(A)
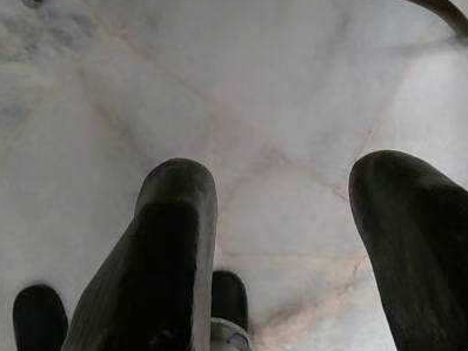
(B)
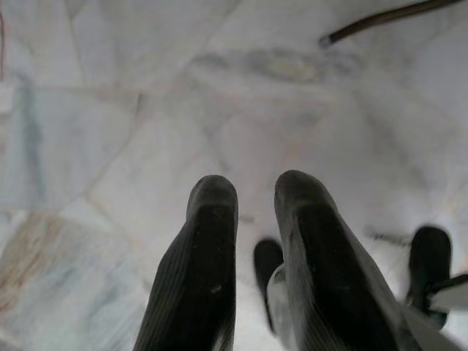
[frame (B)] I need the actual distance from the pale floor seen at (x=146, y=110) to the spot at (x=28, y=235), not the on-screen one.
421 mm
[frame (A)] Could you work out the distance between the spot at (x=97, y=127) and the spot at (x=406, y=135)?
439 mm
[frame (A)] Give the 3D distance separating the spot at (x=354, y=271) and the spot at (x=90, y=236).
367 mm
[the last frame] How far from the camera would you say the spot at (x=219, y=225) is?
66 mm
